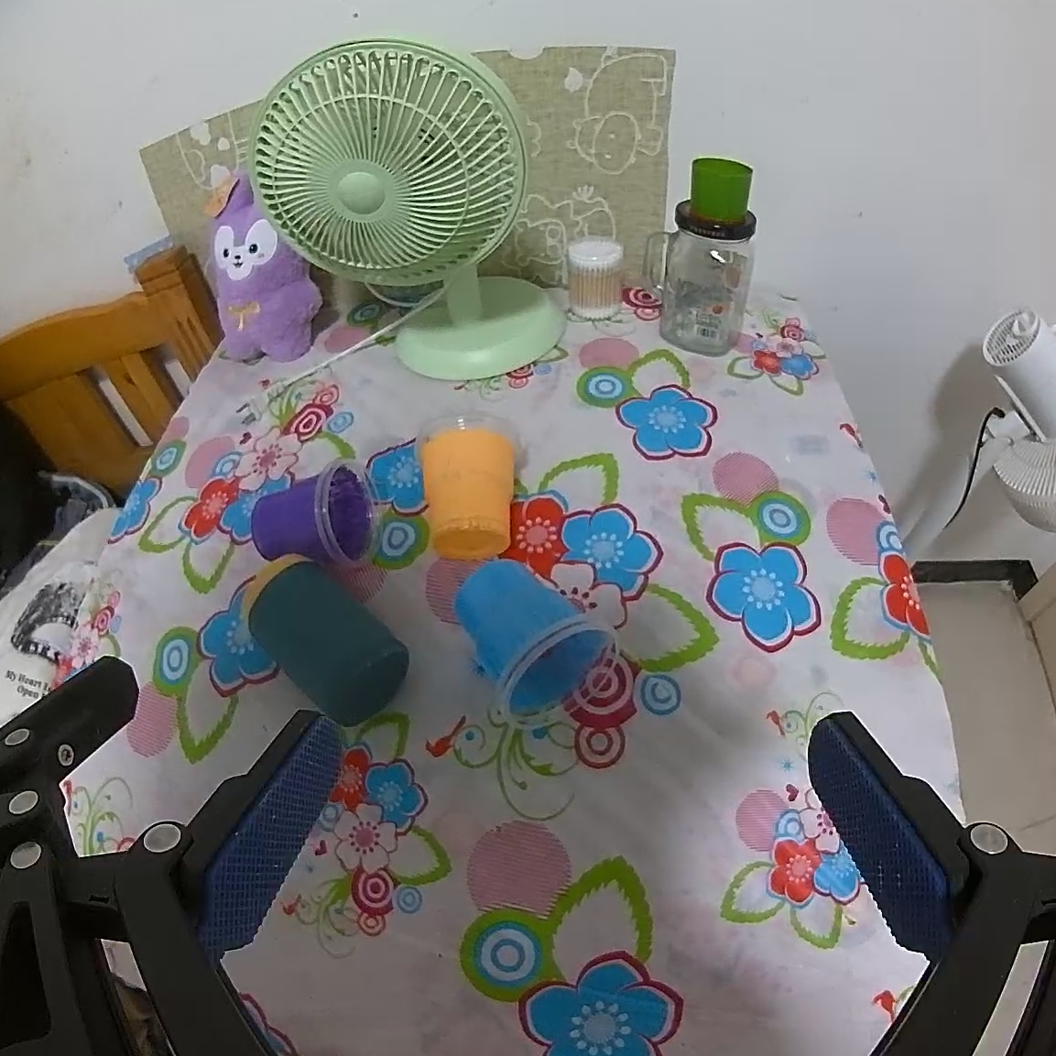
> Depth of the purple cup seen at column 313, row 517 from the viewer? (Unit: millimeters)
Maybe 338 millimeters.
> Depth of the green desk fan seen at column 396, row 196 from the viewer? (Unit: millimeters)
Maybe 315 millimeters.
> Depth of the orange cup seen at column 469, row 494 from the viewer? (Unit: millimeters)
Maybe 356 millimeters.
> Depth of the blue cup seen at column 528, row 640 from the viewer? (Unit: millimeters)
Maybe 284 millimeters.
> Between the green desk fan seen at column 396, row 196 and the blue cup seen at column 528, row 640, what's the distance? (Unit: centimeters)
Around 30.7 centimeters.
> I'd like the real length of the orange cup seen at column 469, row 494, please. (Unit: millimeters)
Around 92 millimeters long.
